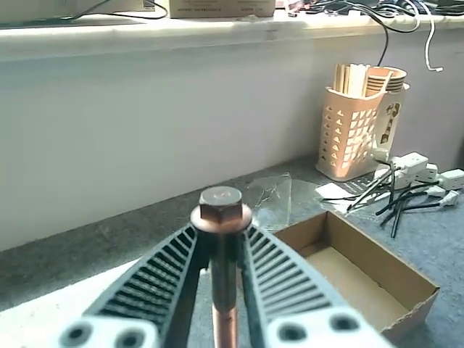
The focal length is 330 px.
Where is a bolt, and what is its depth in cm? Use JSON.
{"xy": [225, 212], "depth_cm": 10.6}
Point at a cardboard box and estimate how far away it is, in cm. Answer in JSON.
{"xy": [394, 296], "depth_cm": 37.6}
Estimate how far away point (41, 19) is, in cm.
35.5
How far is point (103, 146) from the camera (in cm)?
45.9
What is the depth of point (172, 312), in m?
0.084
